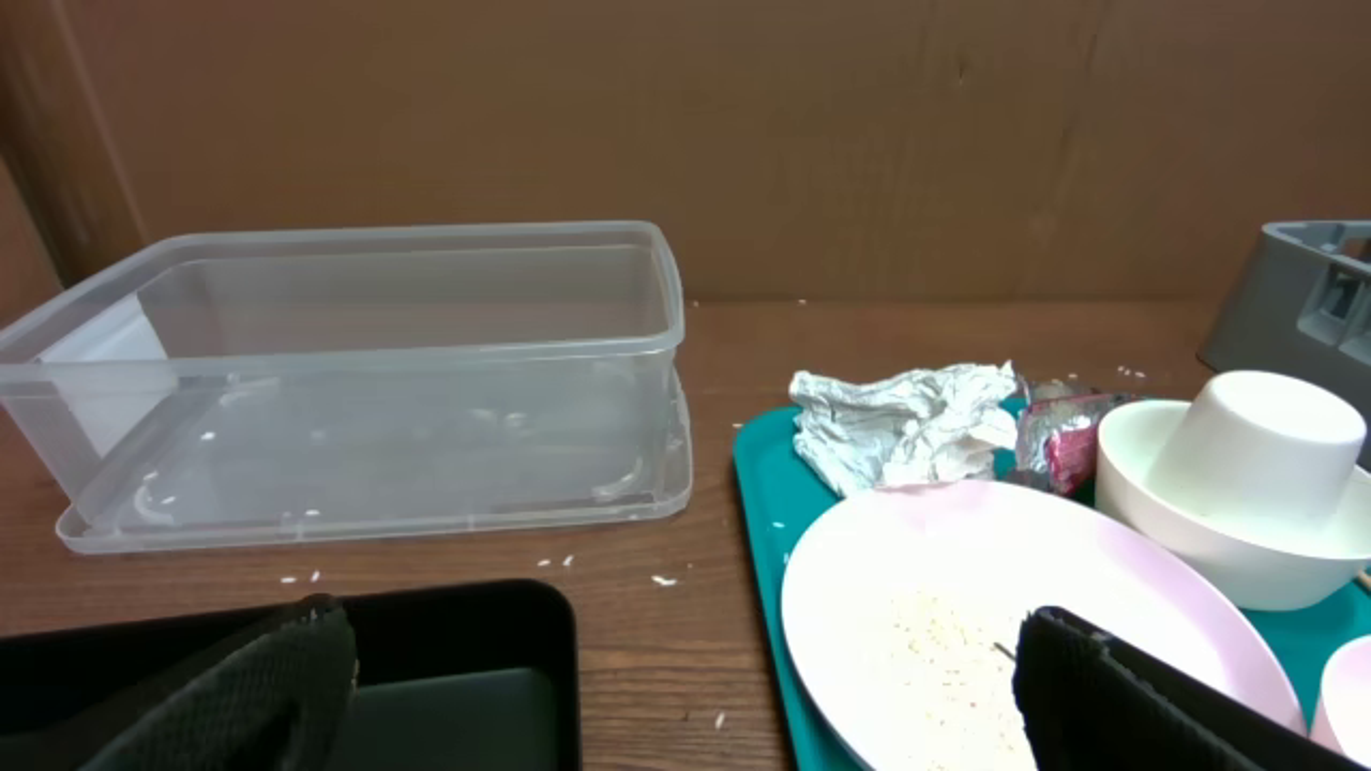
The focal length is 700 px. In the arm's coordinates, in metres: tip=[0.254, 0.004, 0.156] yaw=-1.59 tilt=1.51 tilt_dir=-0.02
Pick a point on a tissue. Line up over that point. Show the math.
Tissue: at (911, 429)
Spot straight below the gripper: below the picture
Offset right in the picture ≈ 0.119 m
Offset up in the picture ≈ 0.238 m
Picture right, in the arm's axes = (cos(yaw), sin(yaw)) = (cos(-1.59), sin(-1.59)) = (-0.019, -1.000)
Picture up, in the arm's axes = (-sin(yaw), cos(yaw)) = (1.000, -0.019)
Move = offset right * picture right + offset up * picture up = 0.119 * (-0.019, -1.000) + 0.238 * (1.000, -0.019) = (0.236, -0.124) m
Goal = tip + move = (0.254, 0.004) + (0.236, -0.124) = (0.490, -0.120) m
Length of the move = sqrt(0.236^2 + (-0.124)^2) = 0.267 m
Lined up to begin with (within 0.02 m)? 0.267 >= 0.02, so no
